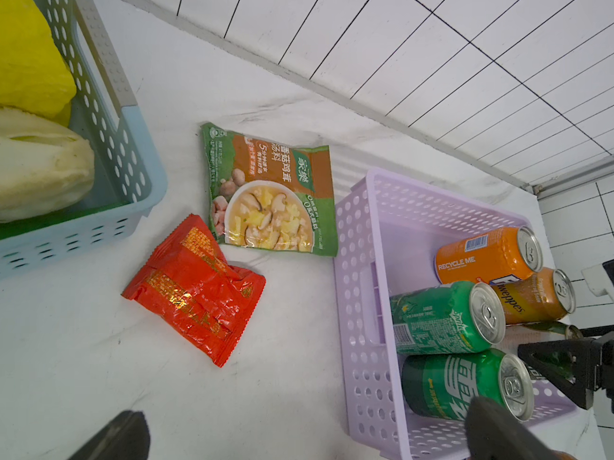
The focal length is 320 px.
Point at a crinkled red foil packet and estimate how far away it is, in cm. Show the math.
Position in the image: (204, 294)
Opposite edges: (153, 251), (248, 320)
Size in the image = √((248 − 153)² + (320 − 251)²) = 117 px
Actual size ≈ 9.8 cm
Distance = focal length × actual size ÷ size in the image = 320 × 9.8 ÷ 117 = 26.8 cm
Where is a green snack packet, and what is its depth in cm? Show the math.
Position in the image: (271, 181)
Opposite edges: (263, 248), (274, 143)
Size in the image = √((274 − 263)² + (248 − 143)²) = 106 px
Actual size ≈ 11.4 cm
Distance = focal length × actual size ÷ size in the image = 320 × 11.4 ÷ 106 = 34.4 cm
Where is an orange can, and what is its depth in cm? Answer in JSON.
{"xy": [499, 257], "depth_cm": 38.0}
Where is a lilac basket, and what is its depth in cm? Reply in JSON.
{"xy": [401, 217], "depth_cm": 42.5}
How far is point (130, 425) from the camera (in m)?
0.081
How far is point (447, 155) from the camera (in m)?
0.575
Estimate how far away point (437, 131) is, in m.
0.570
